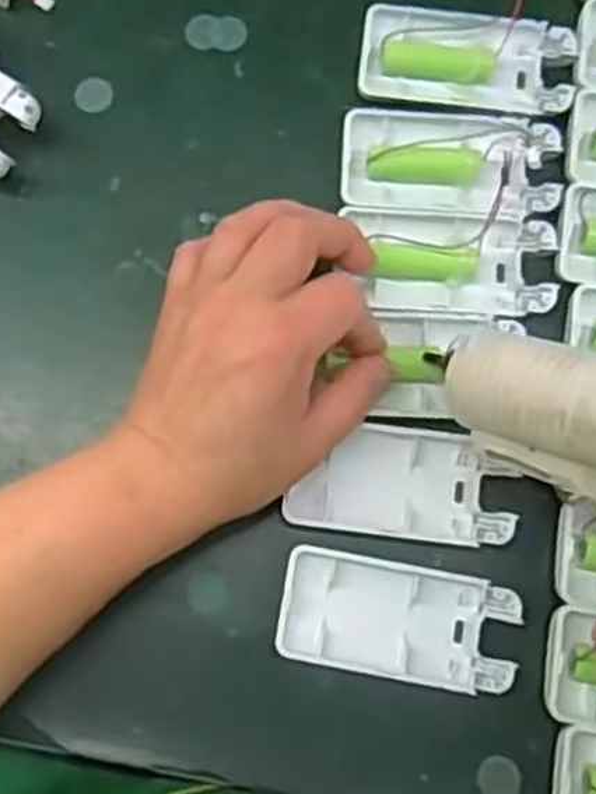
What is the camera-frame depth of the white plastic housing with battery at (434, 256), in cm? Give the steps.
Edge pixels: (339, 214), (552, 230)
Real size across the line of sight ≈ 9.3 cm
Size in the image = sqrt((552 - 339)^2 + (230 - 214)^2) = 214 px
Focal length ≈ 970 px
Distance from the camera = focal length * real size / size in the image = 970 * 9.3 / 214 = 42.2 cm
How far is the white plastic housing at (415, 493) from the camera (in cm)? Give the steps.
Edge pixels: (289, 490), (518, 519)
Real size across the line of sight ≈ 9.7 cm
Size in the image = sqrt((518 - 289)^2 + (519 - 490)^2) = 231 px
Distance from the camera = focal length * real size / size in the image = 970 * 9.7 / 231 = 40.7 cm
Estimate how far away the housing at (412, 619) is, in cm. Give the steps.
Edge pixels: (277, 619), (516, 667)
Real size across the line of sight ≈ 9.9 cm
Size in the image = sqrt((516 - 277)^2 + (667 - 619)^2) = 244 px
Distance from the camera = focal length * real size / size in the image = 970 * 9.9 / 244 = 39.4 cm
